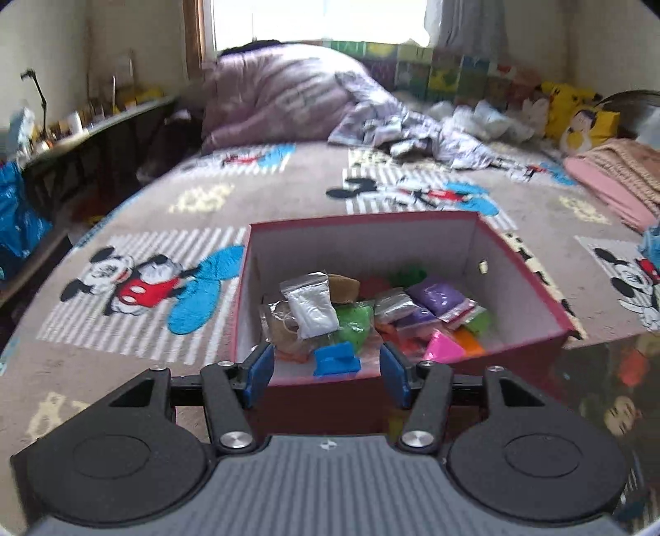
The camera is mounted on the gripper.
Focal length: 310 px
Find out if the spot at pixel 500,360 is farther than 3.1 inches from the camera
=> Yes.
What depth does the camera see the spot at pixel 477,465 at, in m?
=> 0.045 meters.
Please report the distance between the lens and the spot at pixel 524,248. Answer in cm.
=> 46.4 centimeters.
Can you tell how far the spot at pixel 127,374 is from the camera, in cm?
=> 28.1 centimeters.
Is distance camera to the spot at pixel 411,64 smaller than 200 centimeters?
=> Yes.
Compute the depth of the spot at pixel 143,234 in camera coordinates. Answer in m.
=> 0.528 meters.
